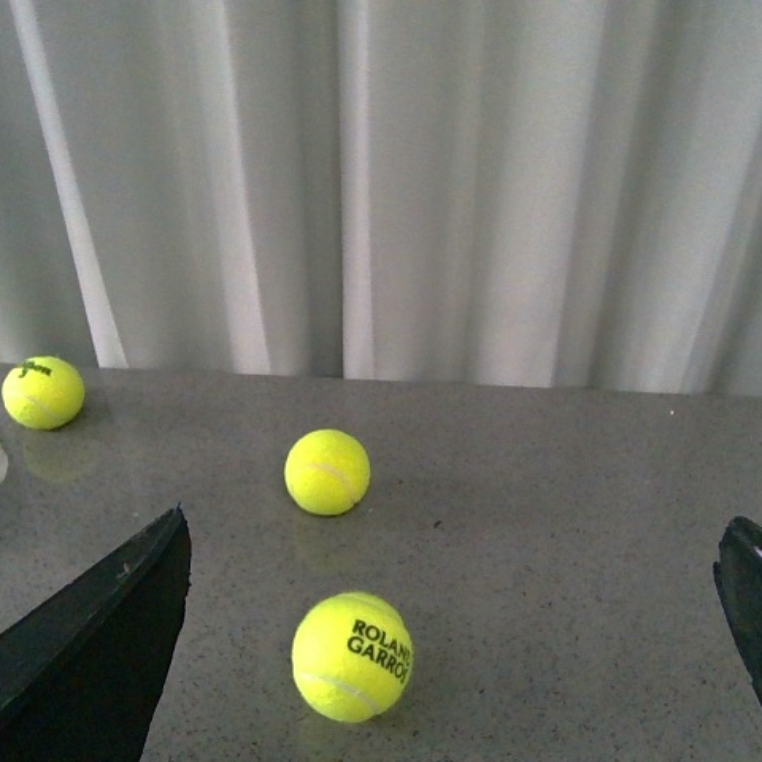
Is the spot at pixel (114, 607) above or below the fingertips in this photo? Below.
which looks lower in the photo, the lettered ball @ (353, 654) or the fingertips The lettered ball @ (353, 654).
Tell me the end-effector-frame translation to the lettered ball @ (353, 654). 2.8 centimetres to the left, then 20.7 centimetres down, then 13.3 centimetres forward.
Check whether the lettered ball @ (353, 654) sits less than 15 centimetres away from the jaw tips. No.
